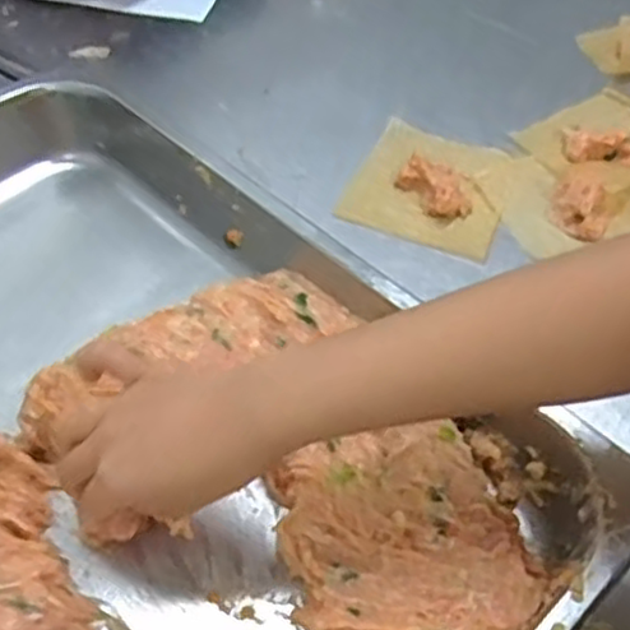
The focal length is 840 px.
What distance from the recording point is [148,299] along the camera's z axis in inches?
23.25

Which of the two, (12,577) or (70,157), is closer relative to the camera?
(12,577)

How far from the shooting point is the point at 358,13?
77.5 centimetres

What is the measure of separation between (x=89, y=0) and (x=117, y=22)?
44 millimetres

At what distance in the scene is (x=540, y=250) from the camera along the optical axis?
596mm

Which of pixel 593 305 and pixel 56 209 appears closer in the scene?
pixel 593 305

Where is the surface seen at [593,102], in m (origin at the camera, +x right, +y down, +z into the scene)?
(0.233, -0.177, 0.688)

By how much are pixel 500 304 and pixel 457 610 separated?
0.479 ft

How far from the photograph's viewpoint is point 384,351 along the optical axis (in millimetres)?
371

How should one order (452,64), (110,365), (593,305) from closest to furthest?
1. (593,305)
2. (110,365)
3. (452,64)

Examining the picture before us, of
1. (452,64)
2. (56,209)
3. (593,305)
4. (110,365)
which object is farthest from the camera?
(452,64)

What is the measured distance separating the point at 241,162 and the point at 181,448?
33.1cm

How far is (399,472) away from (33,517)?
198mm

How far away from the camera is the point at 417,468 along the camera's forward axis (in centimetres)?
44.4

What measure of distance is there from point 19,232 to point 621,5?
23.00 inches

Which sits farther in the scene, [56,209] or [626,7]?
[626,7]

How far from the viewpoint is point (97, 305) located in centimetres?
60.2

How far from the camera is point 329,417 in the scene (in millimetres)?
377

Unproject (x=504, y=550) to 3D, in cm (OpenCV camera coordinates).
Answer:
(9.3, 11.5, 41.1)

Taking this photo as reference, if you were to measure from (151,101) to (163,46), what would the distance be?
0.273ft

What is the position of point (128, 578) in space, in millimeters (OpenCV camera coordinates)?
(-97, 138, 454)

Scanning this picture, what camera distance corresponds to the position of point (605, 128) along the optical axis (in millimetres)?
670

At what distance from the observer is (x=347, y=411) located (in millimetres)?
376
